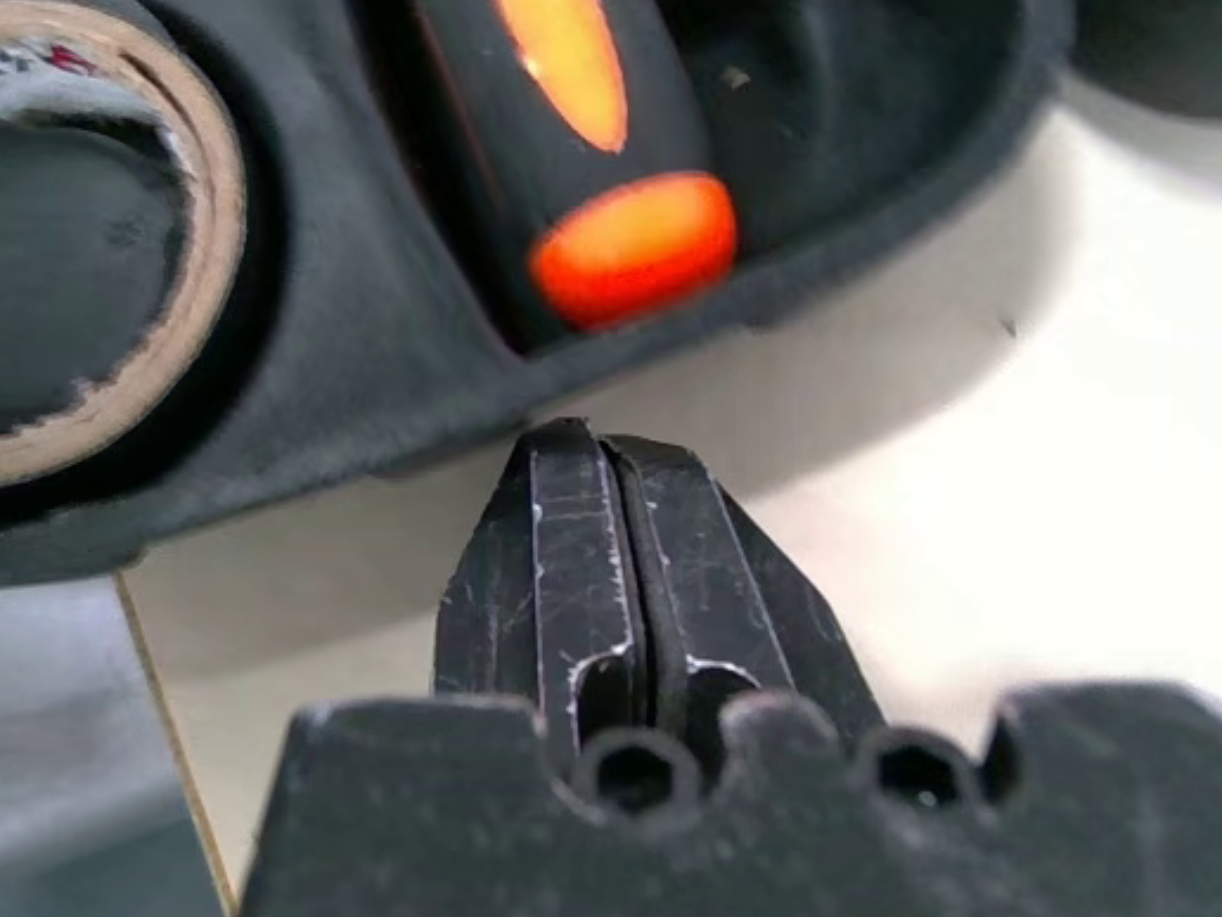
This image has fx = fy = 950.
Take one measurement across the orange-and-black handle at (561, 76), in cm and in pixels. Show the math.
Physical size ≈ 2.5 cm
Endpoints: (451, 111), (670, 43)
Apparent size = √((670 − 451)² + (111 − 43)²) = 229 px
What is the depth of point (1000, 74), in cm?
9.5
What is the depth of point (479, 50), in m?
0.096
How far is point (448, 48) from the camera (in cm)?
9.6
